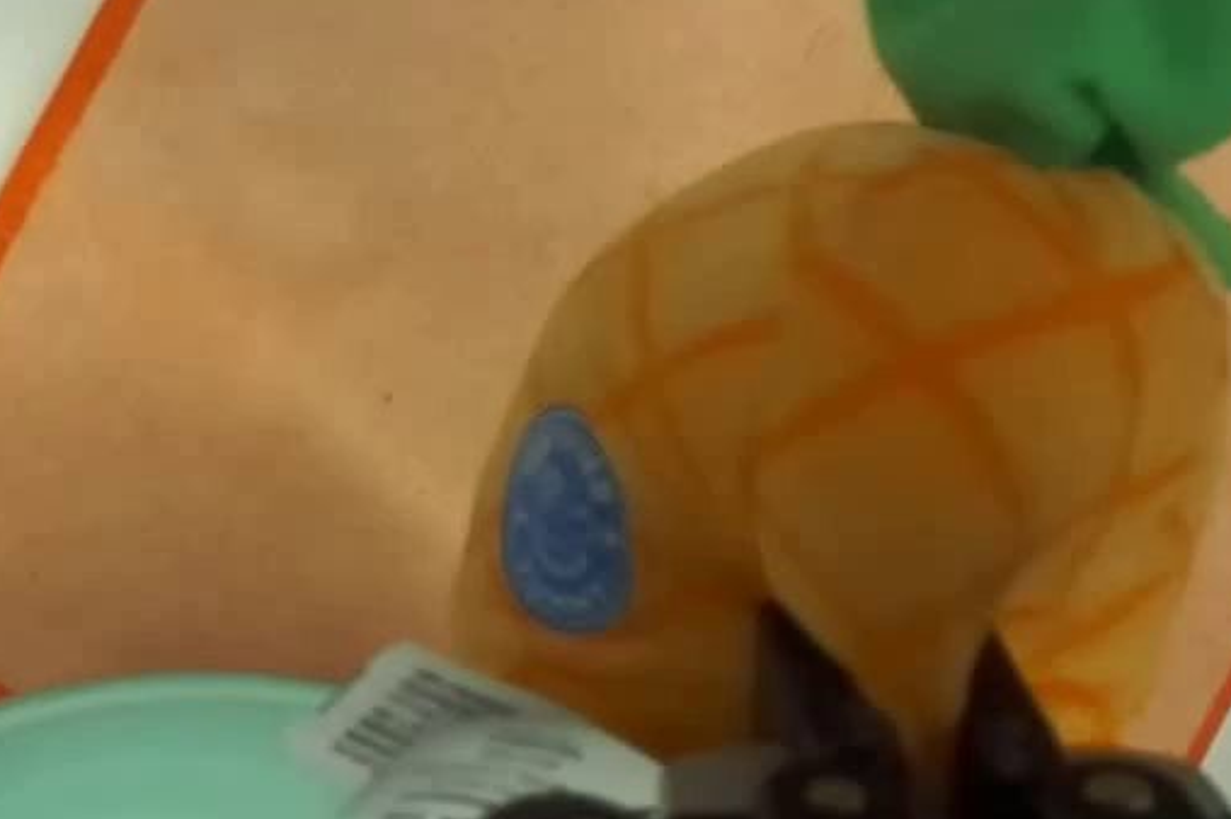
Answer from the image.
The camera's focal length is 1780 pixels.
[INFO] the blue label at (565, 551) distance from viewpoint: 0.173 m.
